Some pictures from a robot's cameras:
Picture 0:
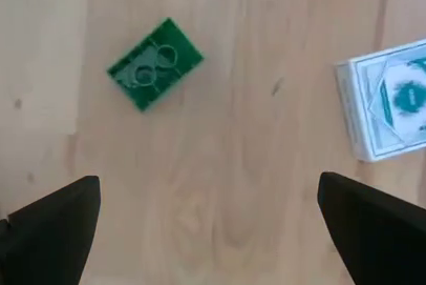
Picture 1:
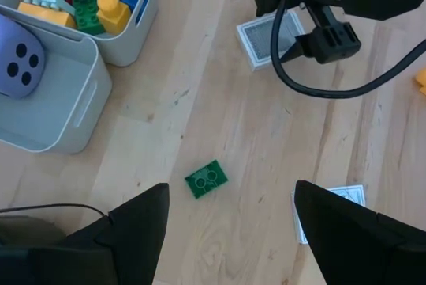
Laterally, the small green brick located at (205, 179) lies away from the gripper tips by 0.013m left.
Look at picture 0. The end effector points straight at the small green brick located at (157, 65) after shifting 0.022m left and 0.021m up.
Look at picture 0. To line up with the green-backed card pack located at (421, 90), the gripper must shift right.
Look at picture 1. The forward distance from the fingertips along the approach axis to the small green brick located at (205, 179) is 0.193m.
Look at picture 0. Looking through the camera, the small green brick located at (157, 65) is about 0.193m away.
